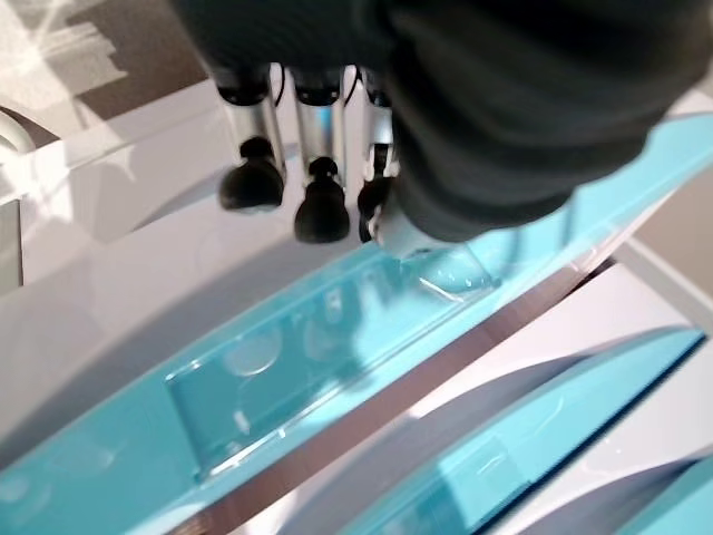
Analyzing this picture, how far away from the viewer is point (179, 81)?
578mm
